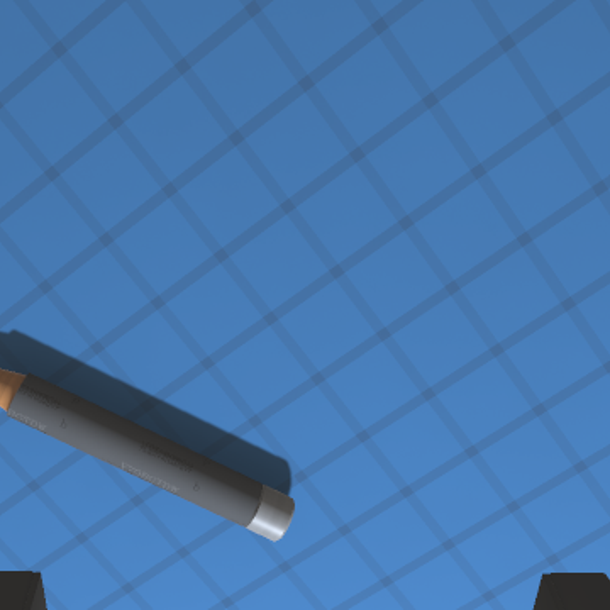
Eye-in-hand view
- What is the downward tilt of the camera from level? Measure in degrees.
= 73
